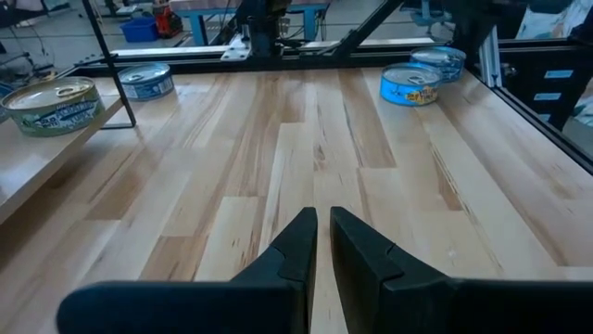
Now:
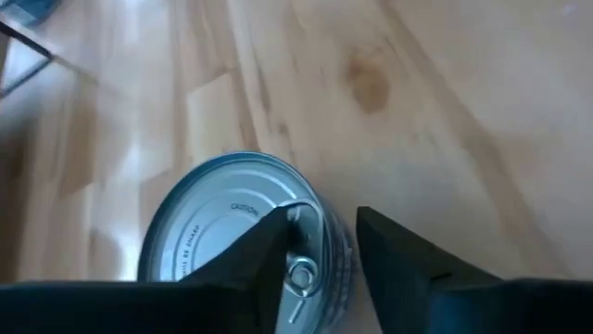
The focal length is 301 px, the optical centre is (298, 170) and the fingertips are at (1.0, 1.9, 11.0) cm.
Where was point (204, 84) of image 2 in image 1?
[238, 196]
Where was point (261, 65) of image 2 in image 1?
[279, 203]
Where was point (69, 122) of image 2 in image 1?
[125, 171]
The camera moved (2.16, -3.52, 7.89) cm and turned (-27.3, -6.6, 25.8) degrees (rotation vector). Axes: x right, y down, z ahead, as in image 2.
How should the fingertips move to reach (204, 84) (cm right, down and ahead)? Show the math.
In image 1: (238, 196)
Lens distortion: small
Without the rotation = (238, 196) rotated by (27.3, 6.6, -25.8) degrees = (255, 70)
Parallax in x = 255 - 204 = 51 px
Pixels from centre = 255 - 298 = -43 px
Depth = (focal length × move right - pixels from centre × move ahead) / parallax = (301 × 2.16 - (-43) × 7.89) / 51 = (650.16 - (-339.27)) / 51 = 989.43 / 51 = 19.4 cm
Right of the camera = (x - centre x) × depth / focal length = (204 - 298) × 19.4 / 301 = -6.1 cm
Down from the camera = (y - centre y) × depth / focal length = (84 - 170) × 19.4 / 301 = -5.5 cm
Offset = (right, down, depth) - fingertips = (-6.1, -5.5, 19.4) - (1.0, 1.9, 11.0) = (-7.1, -7.4, 8.4) cm
Between the fingers? no
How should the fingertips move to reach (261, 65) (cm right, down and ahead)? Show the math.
In image 1: (279, 203)
Lens distortion: small
Without the rotation = (279, 203) rotated by (27.3, 6.6, -25.8) degrees = (297, 57)
Parallax in x = 297 - 261 = 36 px
Pixels from centre = 297 - 298 = -1 px
Depth = (focal length × move right - pixels from centre × move ahead) / parallax = (301 × 2.16 - (-1) × 7.89) / 36 = (650.16 - (-7.89)) / 36 = 658.05 / 36 = 18.3 cm
Right of the camera = (x - centre x) × depth / focal length = (261 - 298) × 18.3 / 301 = -2.2 cm
Down from the camera = (y - centre y) × depth / focal length = (65 - 170) × 18.3 / 301 = -6.4 cm
Offset = (right, down, depth) - fingertips = (-2.2, -6.4, 18.3) - (1.0, 1.9, 11.0) = (-3.2, -8.3, 7.3) cm
Between the fingers? no
